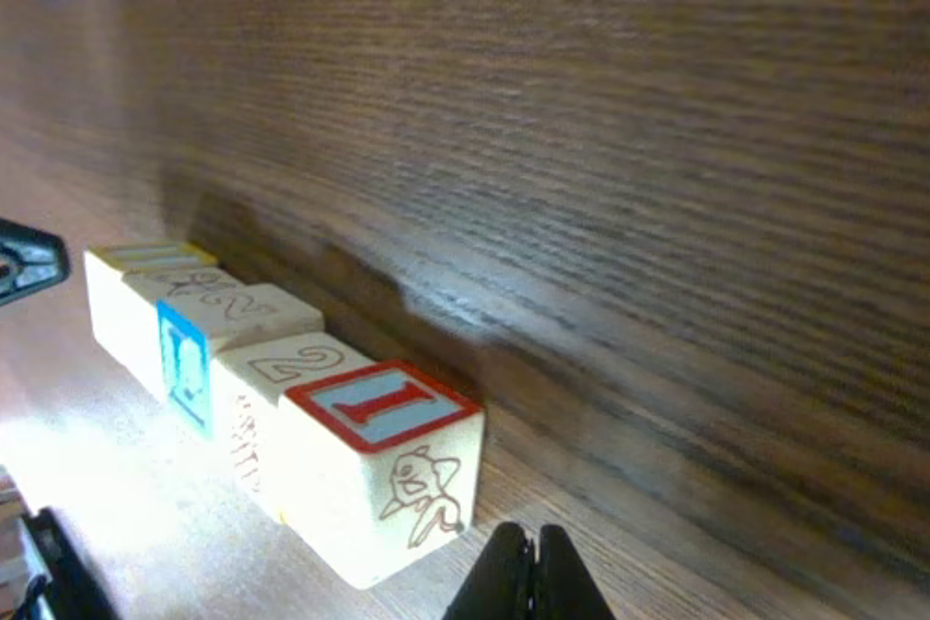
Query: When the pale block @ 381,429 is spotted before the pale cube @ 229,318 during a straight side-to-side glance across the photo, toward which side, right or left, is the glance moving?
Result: Left
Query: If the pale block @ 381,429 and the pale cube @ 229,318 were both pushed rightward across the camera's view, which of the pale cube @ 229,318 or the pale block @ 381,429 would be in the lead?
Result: The pale block
